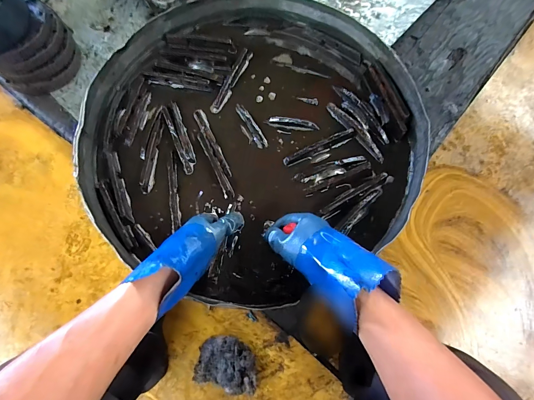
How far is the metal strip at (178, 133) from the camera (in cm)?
53.5
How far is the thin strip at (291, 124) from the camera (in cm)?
54.3
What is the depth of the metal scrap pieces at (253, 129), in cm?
54.1
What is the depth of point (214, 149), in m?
0.521
